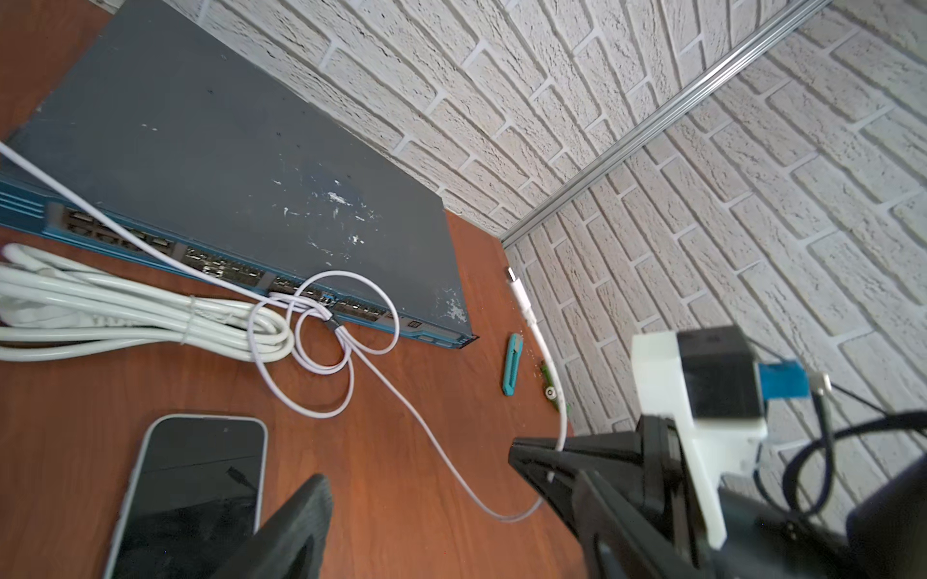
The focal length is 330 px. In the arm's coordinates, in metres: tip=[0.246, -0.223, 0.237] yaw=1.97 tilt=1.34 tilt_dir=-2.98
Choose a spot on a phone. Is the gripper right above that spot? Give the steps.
Phone: at (191, 503)
Spot straight below the gripper: (209, 569)
Gap right in the image ≈ -0.027 m
Gap up in the image ≈ 0.029 m
Image right, in the arm's axes = (cos(yaw), sin(yaw)) = (cos(1.97), sin(1.97)) = (-0.389, 0.921)
Image up, in the arm's axes = (-sin(yaw), cos(yaw)) = (-0.921, -0.389)
Move = gap right × image right + gap up × image up = -0.027 × (-0.389, 0.921) + 0.029 × (-0.921, -0.389) = (-0.016, -0.036) m
Target = tip + move = (0.246, -0.223) + (-0.016, -0.036) = (0.230, -0.259) m
Length of the move = √((-0.016)² + (-0.036)²) = 0.039 m
Lined up (within 0.02 m)? 0.039 ≥ 0.02, so no
